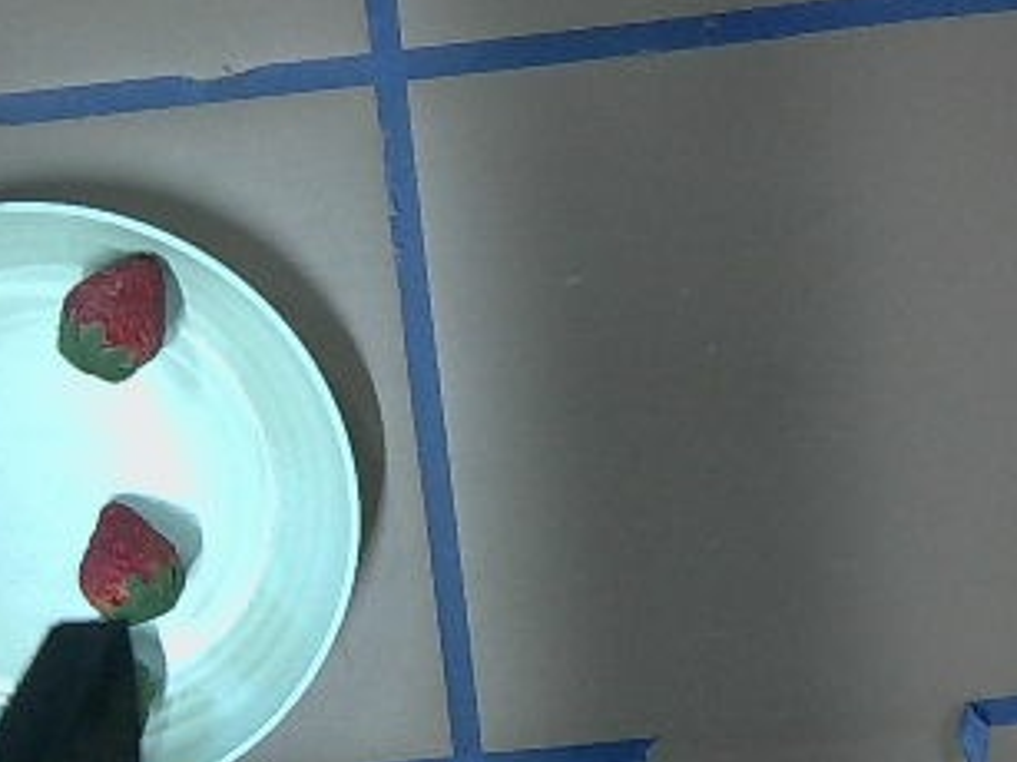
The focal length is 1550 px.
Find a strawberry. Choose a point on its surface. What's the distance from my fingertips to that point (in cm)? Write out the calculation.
Where the fingertips would meet: at (598, 658), depth ≈ 15.9 cm
Strawberry: at (110, 329), depth ≈ 45.3 cm
Ahead = object depth − fingertip depth = 45.3 − 15.9 = 29.4 cm
Right of the fingertips ≈ -12.1 cm
Down from the fingertips ≈ -2.5 cm
Total distance = √(ahead² + right² + down²) = √(29.4² + (-12.1)² + (-2.5)²) = 31.9 cm
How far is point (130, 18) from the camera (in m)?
0.47
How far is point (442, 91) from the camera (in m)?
0.48
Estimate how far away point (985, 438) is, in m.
0.50
